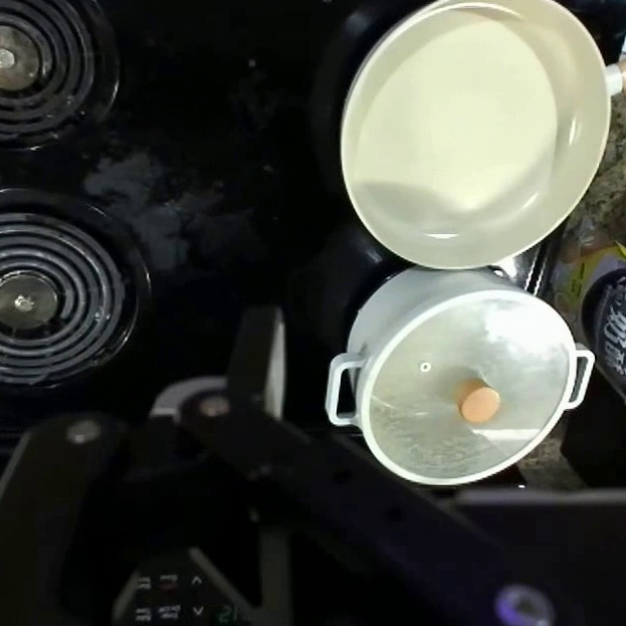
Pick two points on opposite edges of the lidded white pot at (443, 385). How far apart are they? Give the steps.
Physical size ≈ 26.3 cm
Opposite edges: (367, 301), (536, 445)
Size in the image = √((536 - 367)² + (445 - 301)²) = 222 px
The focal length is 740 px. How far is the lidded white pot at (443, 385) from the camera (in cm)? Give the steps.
Depth = focal length · physical size / size in the image = 740 · 26.3 / 222 = 87.7 cm
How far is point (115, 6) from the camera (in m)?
0.659
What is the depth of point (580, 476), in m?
1.100
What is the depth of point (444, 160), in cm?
79.8
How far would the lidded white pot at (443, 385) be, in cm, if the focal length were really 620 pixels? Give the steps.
Depth = focal length · physical size / size in the image = 620 · 26.3 / 222 = 73.5 cm
